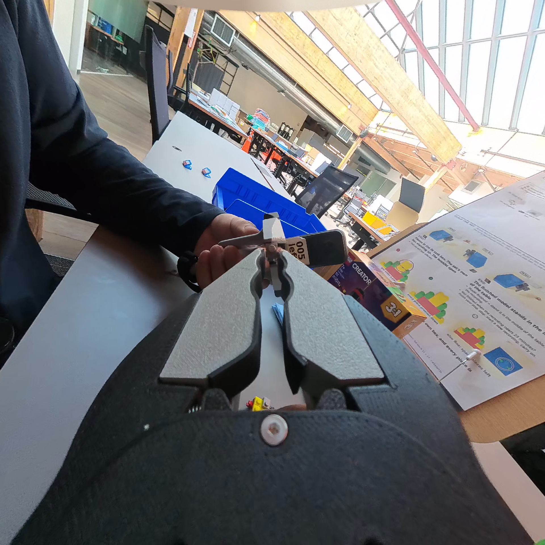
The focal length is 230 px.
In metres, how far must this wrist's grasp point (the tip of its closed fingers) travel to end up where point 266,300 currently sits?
0.26

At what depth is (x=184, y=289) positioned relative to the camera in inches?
12.52

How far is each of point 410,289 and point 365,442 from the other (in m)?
0.44

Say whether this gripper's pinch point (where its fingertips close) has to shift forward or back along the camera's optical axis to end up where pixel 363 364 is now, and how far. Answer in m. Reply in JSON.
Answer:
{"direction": "back", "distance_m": 0.085}

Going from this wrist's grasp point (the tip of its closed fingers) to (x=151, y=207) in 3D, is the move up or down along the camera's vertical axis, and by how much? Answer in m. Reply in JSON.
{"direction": "up", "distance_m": 0.074}

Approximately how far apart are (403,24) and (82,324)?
267.19 inches

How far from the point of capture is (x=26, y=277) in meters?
0.22

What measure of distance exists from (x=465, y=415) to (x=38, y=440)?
43.6 centimetres

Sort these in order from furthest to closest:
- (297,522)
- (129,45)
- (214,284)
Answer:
(129,45), (214,284), (297,522)

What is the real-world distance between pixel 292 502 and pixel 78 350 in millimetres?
232

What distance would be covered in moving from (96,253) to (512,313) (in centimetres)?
57.2

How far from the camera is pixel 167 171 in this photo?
24.13 inches

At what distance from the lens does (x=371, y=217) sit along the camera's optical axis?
8.436ft

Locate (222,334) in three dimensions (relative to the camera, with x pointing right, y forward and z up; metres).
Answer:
(-0.017, 0.077, -0.021)

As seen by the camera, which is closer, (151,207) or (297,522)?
(297,522)

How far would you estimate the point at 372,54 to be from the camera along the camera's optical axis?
14.102ft

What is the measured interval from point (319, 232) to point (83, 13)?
5.60 metres

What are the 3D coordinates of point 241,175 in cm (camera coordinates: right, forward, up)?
(-7.8, 58.1, 24.7)

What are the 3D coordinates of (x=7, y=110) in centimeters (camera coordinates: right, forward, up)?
(-20.2, 17.5, 12.3)

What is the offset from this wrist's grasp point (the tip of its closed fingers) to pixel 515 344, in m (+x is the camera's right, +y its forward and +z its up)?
(0.331, 0.159, -0.112)

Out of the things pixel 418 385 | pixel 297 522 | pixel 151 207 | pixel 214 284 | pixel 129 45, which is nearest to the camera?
pixel 297 522

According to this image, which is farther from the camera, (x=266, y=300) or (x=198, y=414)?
(x=266, y=300)

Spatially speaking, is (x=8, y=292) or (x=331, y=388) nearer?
(x=331, y=388)

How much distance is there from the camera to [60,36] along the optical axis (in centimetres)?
316.9

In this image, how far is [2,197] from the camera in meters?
0.18

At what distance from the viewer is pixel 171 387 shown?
6.2 centimetres

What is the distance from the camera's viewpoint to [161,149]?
73.9 centimetres
